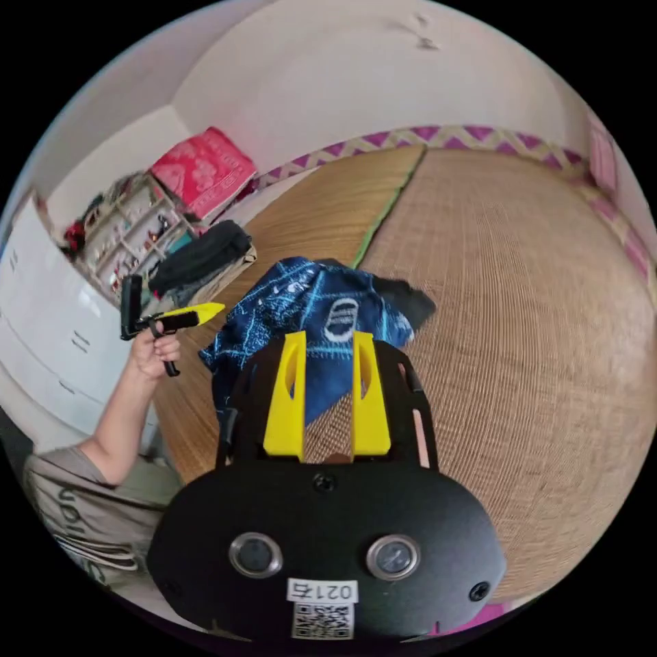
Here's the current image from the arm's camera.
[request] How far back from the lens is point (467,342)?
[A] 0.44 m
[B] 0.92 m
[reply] A
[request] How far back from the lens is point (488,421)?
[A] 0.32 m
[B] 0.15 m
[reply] A
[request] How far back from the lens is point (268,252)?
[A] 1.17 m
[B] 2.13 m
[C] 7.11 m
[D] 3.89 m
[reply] A
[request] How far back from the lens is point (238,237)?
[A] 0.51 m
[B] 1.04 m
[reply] B
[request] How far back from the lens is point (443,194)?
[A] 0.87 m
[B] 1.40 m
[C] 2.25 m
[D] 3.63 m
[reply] A
